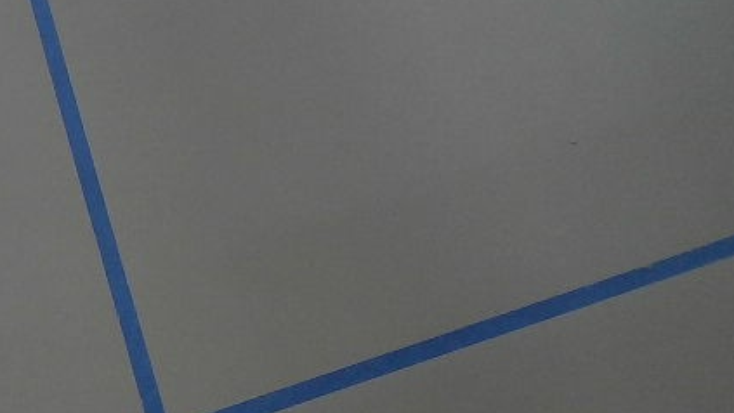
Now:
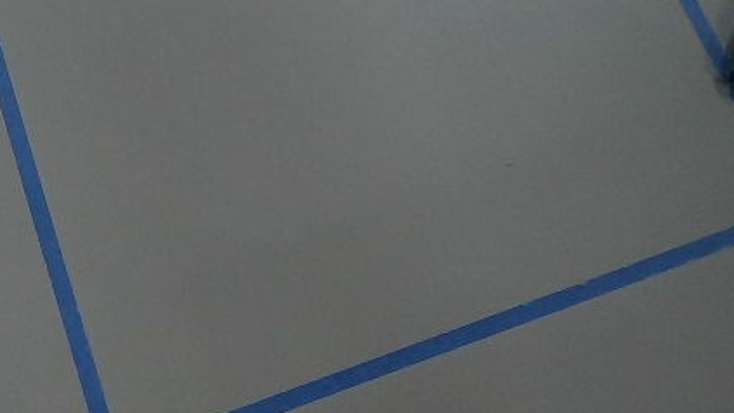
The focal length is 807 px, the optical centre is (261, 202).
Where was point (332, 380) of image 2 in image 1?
[384, 361]
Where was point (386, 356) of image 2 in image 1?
[439, 338]
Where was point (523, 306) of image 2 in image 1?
[583, 289]
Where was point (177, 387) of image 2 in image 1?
[226, 364]
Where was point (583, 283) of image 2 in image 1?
[647, 268]
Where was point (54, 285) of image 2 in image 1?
[103, 258]
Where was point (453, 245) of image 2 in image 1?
[512, 225]
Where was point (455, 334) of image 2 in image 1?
[512, 316]
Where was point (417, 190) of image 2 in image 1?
[475, 168]
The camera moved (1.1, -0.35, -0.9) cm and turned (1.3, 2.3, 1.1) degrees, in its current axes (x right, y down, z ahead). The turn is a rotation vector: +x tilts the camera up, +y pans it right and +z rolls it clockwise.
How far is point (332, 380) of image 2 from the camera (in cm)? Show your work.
Same point in image 1: (384, 361)
Lens distortion: small
With the camera's turn undone = (384, 361) rotated by (-1.3, -2.3, -1.1) degrees = (355, 377)
Shift in x = 355 - 332 = 23 px
Pixels from centre = 355 - 261 = 94 px
Depth = (focal length × move right - pixels from centre × move ahead) / shift = (807 × 1.1 - 94 × (-0.9)) / 23 = (887.7 - (-84.6)) / 23 = 972.3 / 23 = 42.3 cm
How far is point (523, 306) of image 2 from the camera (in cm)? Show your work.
Same point in image 1: (583, 289)
Lens distortion: small
With the camera's turn undone = (583, 289) rotated by (-1.3, -2.3, -1.1) degrees = (549, 300)
Shift in x = 549 - 523 = 26 px
Pixels from centre = 549 - 261 = 288 px
Depth = (focal length × move right - pixels from centre × move ahead) / shift = (807 × 1.1 - 288 × (-0.9)) / 26 = (887.7 - (-259.2)) / 26 = 1146.9 / 26 = 44.1 cm
